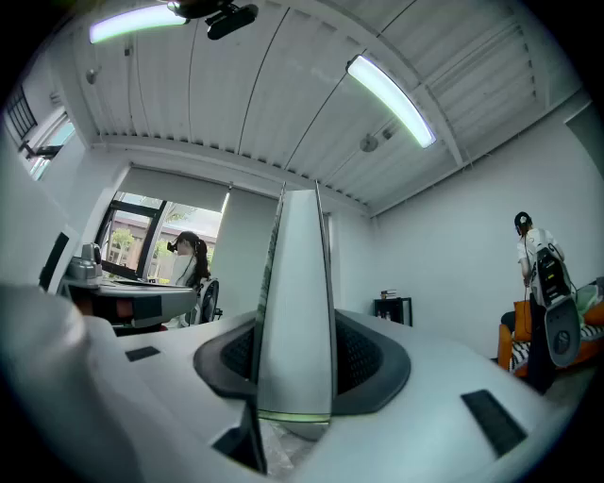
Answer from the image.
Say the depth of the point at [220, 209].
(A) 7.65 metres
(B) 3.73 metres
(C) 1.82 metres
(C)

Tell me how far into the scene the point at [368, 271] sits, measured from the camera.
(A) 4.90 metres
(B) 2.47 metres
(B)

please estimate depth for the point at [345, 184]
(A) 0.88 metres
(B) 1.23 metres
(C) 1.74 metres
(D) 2.44 metres
(D)

Based on this photo, what's the distance between the point at [368, 271] and the point at [420, 227]?
(A) 1.23 metres
(B) 2.43 metres
(C) 0.62 metres
(D) 4.83 metres
(A)

Figure out whether the point at [420, 227] or the point at [360, 193] is nearer the camera.
(A) the point at [420, 227]
(B) the point at [360, 193]
(A)

Which is farther away in this picture, the point at [420, 288] or the point at [375, 184]?
(A) the point at [375, 184]
(B) the point at [420, 288]
(A)

